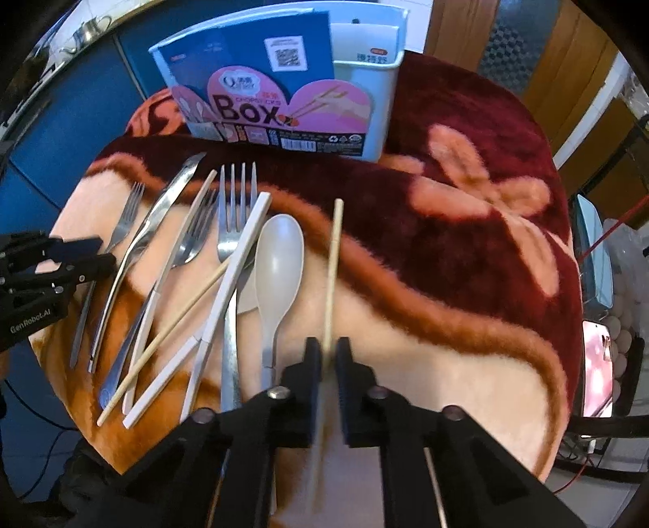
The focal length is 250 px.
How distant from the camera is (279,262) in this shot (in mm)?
127

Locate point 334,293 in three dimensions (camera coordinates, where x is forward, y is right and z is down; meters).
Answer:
(0.132, 0.005, 0.006)

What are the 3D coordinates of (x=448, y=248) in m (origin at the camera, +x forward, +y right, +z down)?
(0.139, 0.075, -0.020)

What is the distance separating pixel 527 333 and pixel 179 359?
213mm

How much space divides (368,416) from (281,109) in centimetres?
16.7

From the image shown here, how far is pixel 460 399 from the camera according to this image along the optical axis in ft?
0.365

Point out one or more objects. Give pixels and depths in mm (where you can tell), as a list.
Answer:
- white spoon (280,260): 127 mm
- phone (596,366)
- single wooden chopstick (333,268): 134 mm

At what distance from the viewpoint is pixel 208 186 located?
147 millimetres

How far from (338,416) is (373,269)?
8.1 centimetres

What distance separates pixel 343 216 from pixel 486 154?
0.525ft

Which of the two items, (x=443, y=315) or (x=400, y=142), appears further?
(x=400, y=142)

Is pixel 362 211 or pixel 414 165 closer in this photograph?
pixel 362 211

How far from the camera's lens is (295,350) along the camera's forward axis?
0.405ft

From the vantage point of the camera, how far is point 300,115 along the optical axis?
0.131 metres

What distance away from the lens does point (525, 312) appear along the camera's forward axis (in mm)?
124

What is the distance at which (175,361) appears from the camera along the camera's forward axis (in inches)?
4.60

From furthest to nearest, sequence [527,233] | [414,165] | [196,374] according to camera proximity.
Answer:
1. [414,165]
2. [527,233]
3. [196,374]

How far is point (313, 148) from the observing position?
0.163 meters
